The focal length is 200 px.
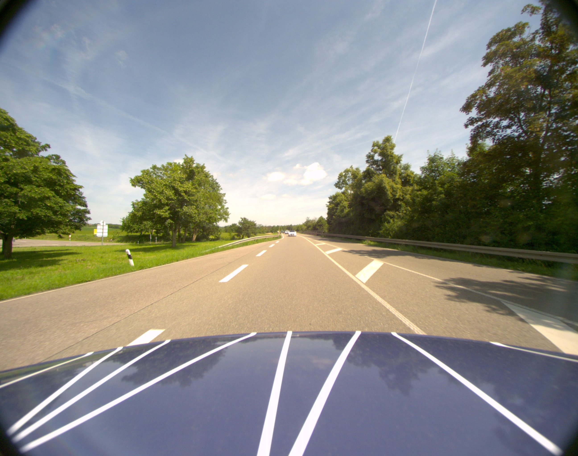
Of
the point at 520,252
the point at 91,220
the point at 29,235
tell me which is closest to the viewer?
the point at 520,252

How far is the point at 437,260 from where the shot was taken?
35.9ft

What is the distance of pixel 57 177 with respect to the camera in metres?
12.8

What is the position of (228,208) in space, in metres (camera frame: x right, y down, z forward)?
(-13.03, -4.57, 43.12)

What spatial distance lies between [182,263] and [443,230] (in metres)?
17.0

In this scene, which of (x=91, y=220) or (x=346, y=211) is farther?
(x=346, y=211)

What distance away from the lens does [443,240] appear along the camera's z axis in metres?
14.3

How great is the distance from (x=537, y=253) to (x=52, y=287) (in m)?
18.6

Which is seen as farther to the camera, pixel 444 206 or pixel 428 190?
pixel 428 190

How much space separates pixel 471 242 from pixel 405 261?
589 cm

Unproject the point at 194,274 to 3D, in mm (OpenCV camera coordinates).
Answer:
(-3822, 1761, 8103)

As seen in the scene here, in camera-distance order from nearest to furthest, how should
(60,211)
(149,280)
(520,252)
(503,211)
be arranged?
(149,280)
(520,252)
(503,211)
(60,211)

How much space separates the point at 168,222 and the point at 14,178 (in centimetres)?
1212

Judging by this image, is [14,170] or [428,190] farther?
[428,190]

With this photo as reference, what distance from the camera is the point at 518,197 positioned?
9989 mm

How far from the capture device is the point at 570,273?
6.60 metres

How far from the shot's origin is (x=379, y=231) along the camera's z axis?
24.9m

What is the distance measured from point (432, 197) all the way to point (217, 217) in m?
32.9

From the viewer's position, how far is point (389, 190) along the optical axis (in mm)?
20701

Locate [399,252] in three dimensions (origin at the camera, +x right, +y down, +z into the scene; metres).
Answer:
(7.81, 1.59, 14.42)

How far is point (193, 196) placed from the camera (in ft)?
78.7

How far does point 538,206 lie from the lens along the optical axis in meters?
9.07

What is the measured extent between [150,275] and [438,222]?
17358 mm
